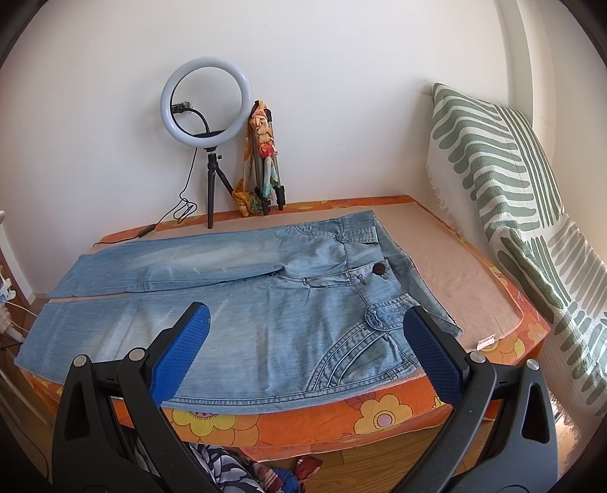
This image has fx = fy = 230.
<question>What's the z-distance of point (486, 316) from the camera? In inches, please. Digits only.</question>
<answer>11.0</answer>
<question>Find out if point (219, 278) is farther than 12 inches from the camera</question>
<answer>yes</answer>
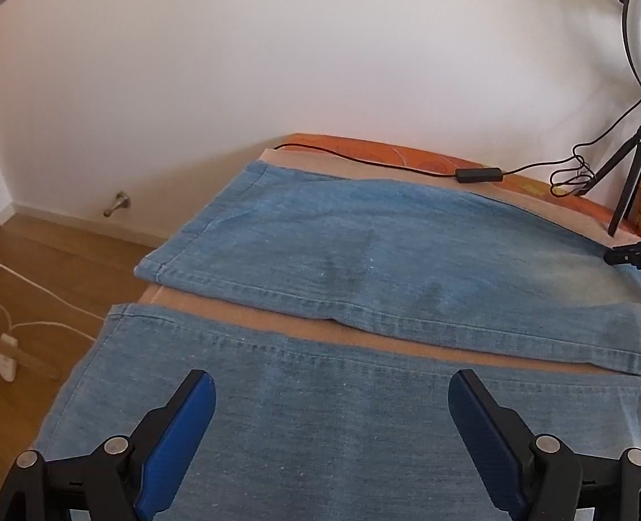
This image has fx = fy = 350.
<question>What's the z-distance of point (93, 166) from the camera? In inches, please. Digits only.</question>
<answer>27.6</answer>
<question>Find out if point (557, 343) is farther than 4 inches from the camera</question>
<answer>yes</answer>
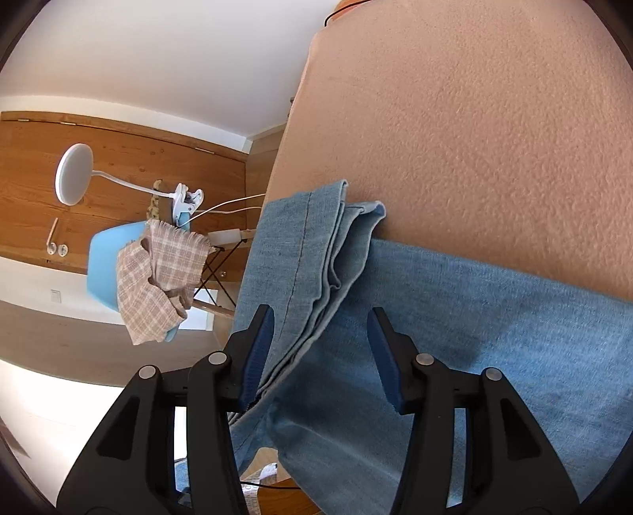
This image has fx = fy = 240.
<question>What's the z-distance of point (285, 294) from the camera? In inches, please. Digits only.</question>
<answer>5.8</answer>
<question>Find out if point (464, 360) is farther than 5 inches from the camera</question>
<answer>no</answer>
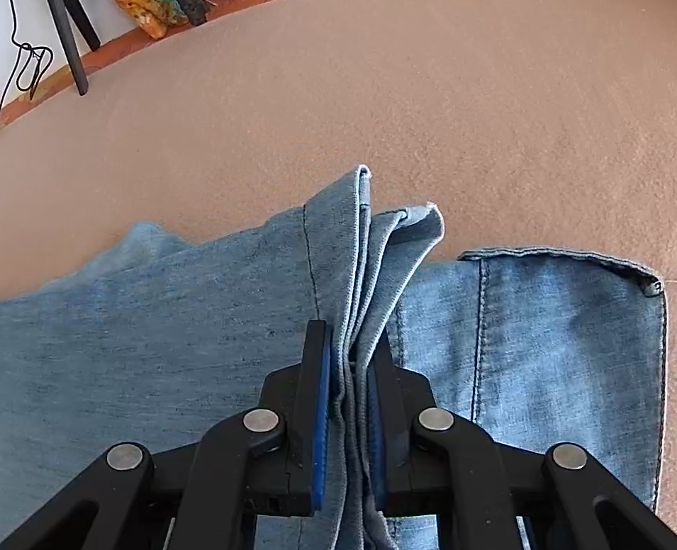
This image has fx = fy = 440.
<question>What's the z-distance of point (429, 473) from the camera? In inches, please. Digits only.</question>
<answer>2.8</answer>
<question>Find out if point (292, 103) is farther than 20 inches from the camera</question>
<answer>no</answer>
